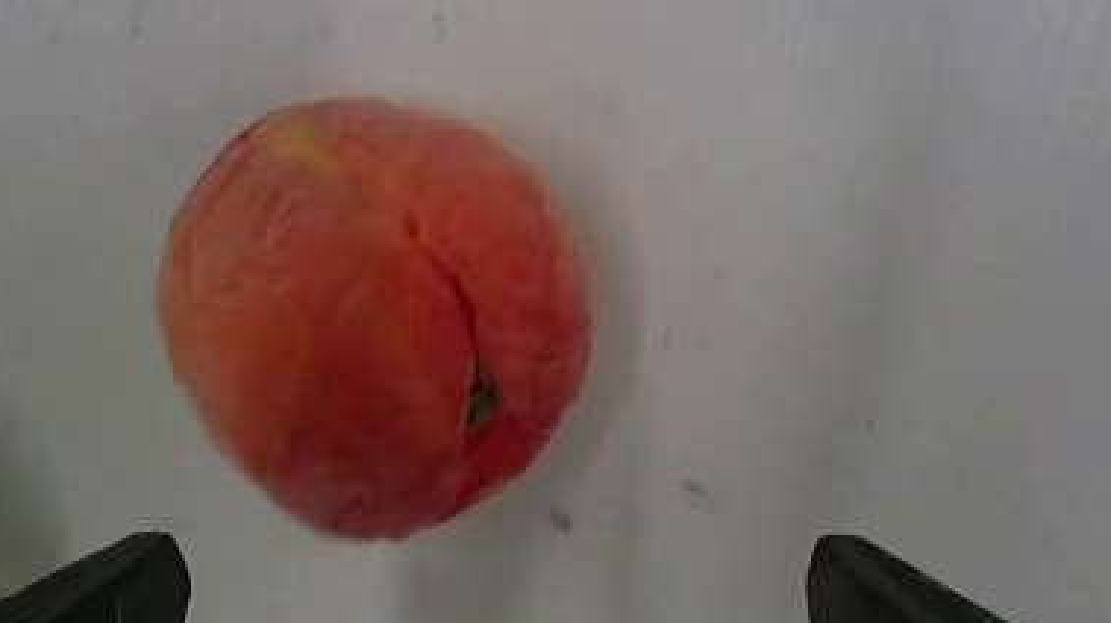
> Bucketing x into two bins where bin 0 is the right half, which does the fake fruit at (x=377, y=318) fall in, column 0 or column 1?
column 1
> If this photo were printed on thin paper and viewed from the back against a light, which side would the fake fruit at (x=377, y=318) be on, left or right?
right
